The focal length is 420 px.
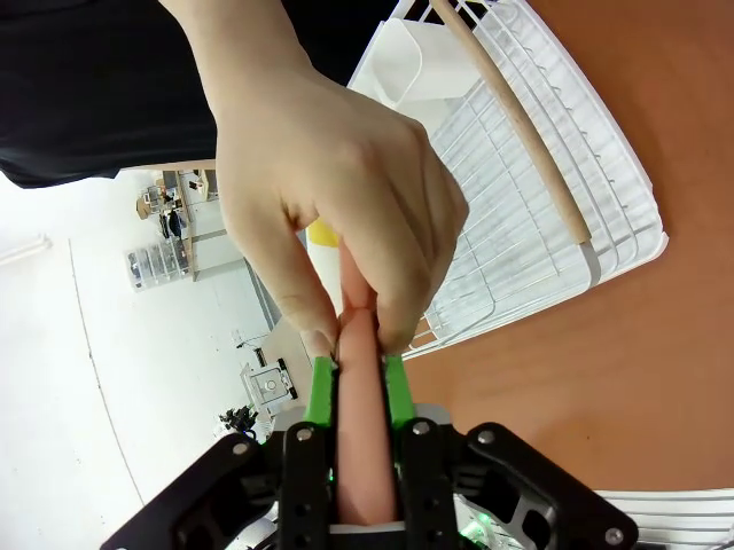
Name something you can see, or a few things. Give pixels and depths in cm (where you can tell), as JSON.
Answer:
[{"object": "rack", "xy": [538, 194]}, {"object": "handle", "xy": [366, 458], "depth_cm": 10.8}]

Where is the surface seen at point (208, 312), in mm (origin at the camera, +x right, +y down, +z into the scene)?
(-2060, 366, 5126)

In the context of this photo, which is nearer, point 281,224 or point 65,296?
point 281,224

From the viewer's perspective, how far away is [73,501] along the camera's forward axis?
3665 mm

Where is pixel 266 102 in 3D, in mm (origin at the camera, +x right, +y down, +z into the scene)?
(-43, -78, 164)

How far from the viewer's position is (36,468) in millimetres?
3562

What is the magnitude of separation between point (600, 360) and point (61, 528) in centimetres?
583.9

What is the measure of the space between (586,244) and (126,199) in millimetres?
5715

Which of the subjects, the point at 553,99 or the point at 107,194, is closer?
the point at 553,99

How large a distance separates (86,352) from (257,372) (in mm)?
3455

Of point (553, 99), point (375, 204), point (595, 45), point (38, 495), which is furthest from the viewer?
point (38, 495)

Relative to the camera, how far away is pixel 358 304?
185 mm

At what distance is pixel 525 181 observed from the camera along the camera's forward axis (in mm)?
439

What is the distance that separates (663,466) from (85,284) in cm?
573.9

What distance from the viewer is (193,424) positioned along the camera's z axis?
4640mm

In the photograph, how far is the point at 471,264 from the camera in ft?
1.821

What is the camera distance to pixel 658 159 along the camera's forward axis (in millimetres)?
295

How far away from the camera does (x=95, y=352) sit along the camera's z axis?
4.356m
